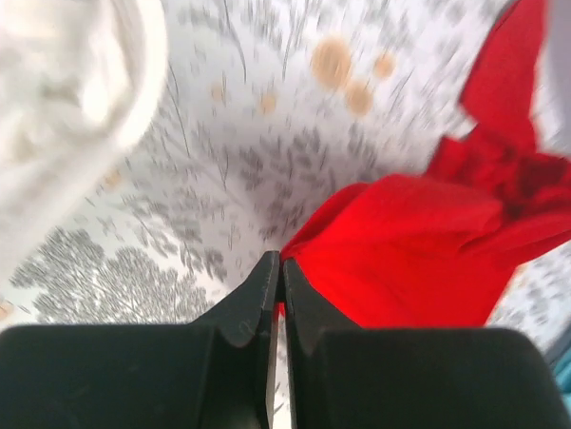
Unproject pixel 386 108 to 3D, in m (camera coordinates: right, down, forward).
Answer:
(0.095, -0.099, 0.350)

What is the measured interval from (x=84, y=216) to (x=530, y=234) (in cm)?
42.6

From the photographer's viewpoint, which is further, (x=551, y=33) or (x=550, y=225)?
(x=551, y=33)

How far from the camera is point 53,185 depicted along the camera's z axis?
0.19 m

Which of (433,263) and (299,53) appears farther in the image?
(433,263)

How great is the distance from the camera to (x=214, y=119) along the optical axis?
0.28m

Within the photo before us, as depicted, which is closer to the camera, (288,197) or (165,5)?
(165,5)

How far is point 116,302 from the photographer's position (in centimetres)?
28.5

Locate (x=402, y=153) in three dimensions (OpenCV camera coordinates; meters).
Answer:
(0.117, -0.061, 0.372)

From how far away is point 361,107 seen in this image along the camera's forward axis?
33.8cm

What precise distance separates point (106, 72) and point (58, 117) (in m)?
0.04

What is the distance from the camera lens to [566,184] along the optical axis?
1.336 feet

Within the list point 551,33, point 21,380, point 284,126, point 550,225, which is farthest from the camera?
point 551,33

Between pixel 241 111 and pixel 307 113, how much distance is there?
0.192 feet

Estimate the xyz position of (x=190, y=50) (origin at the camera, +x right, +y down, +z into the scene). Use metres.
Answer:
(-0.068, -0.116, 0.264)

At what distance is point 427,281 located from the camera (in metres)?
0.35

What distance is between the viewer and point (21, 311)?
257 millimetres

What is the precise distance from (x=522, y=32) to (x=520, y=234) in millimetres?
214

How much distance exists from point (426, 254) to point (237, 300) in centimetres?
27.4

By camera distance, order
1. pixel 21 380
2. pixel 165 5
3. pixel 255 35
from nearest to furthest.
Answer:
1. pixel 21 380
2. pixel 165 5
3. pixel 255 35

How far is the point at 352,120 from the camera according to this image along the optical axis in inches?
13.26

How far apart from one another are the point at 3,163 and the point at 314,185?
0.23 m

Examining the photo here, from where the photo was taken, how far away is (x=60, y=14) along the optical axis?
0.20 m
